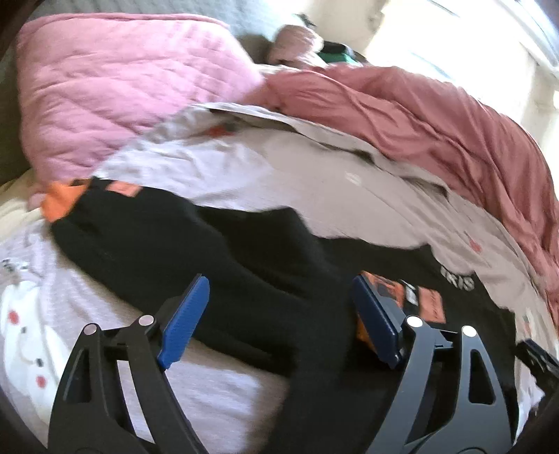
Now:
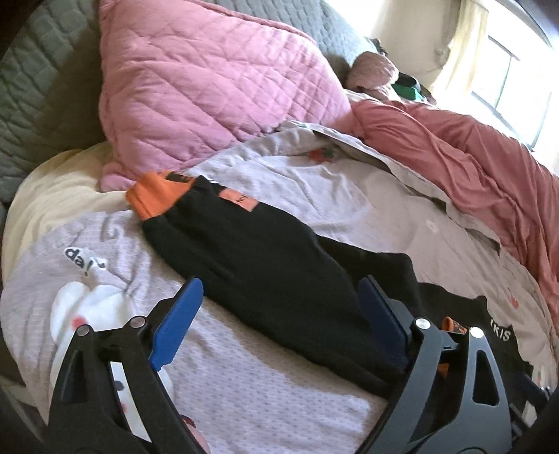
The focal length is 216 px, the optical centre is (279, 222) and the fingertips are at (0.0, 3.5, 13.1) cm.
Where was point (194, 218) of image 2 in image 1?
[86, 213]
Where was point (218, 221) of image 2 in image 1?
[103, 211]
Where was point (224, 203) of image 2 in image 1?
[109, 194]
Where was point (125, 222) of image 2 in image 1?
[40, 229]
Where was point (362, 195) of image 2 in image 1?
[261, 160]
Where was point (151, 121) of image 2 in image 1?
[57, 138]
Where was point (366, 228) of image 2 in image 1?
[260, 191]
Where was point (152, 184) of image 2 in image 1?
[57, 193]
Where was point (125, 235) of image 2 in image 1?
[40, 240]
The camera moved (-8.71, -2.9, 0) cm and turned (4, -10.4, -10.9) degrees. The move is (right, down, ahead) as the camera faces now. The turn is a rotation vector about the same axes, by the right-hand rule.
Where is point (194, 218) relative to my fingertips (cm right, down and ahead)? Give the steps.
Match in image 1: (86, 213)
Lens distortion: too large to triangulate
Depth by eye ≈ 19.2 cm
Right of the camera ≈ -8.0 cm
Down from the camera ≈ -0.4 cm
From the fingertips = (right, down, depth) - fingertips = (-8.0, -0.4, 19.2) - (0.0, 3.5, 13.1) = (-8.0, -3.9, 6.1) cm
Between the fingers? no
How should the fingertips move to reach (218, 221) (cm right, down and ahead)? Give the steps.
Match in image 1: (103, 211)
Lens distortion: too large to triangulate
Depth by eye ≈ 20.0 cm
Right of the camera ≈ -5.8 cm
Down from the camera ≈ -0.1 cm
From the fingertips = (right, down, depth) - fingertips = (-5.8, -0.1, 20.0) - (0.0, 3.5, 13.1) = (-5.8, -3.6, 6.9) cm
Between the fingers? no
